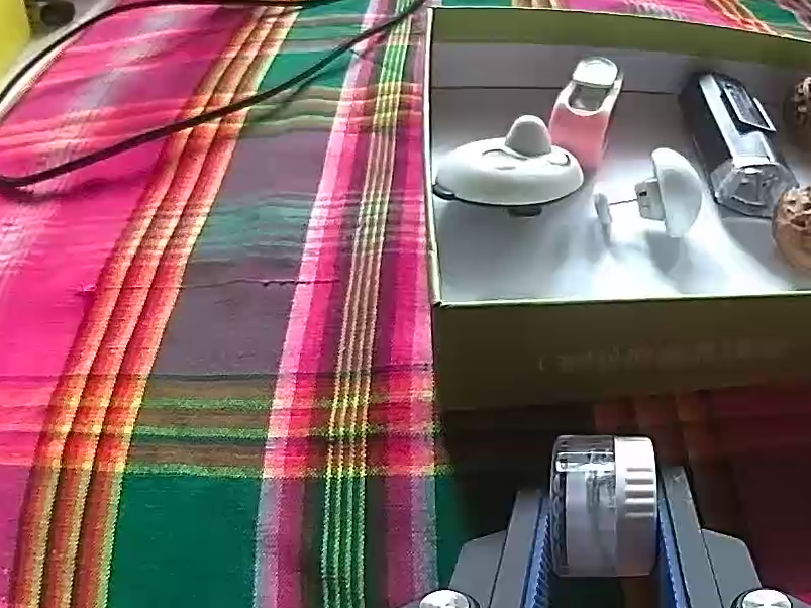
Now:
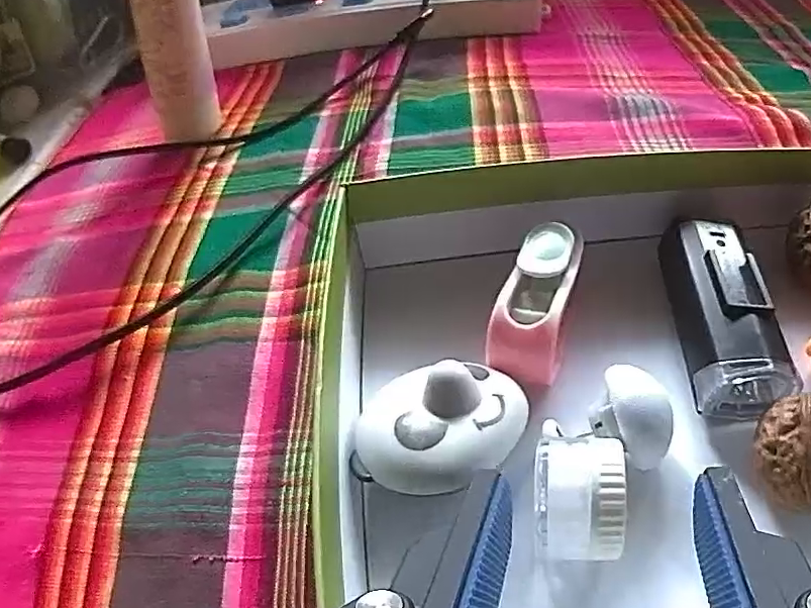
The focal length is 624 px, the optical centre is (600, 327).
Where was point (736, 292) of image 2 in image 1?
[748, 116]
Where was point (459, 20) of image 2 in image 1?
out of view
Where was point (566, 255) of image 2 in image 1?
[612, 76]
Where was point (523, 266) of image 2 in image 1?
[578, 78]
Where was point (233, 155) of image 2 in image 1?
[293, 14]
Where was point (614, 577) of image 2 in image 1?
hidden
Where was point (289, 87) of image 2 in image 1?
out of view
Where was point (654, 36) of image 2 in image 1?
out of view
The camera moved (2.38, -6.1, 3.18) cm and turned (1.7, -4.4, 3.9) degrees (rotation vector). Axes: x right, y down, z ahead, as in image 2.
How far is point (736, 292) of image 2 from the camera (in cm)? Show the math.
Same point in image 1: (748, 116)
Lens distortion: too large to triangulate
Depth ≈ 17.0 cm
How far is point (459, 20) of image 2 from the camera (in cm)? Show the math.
Same point in image 1: out of view, so can't triangulate
Depth ≈ 32.6 cm
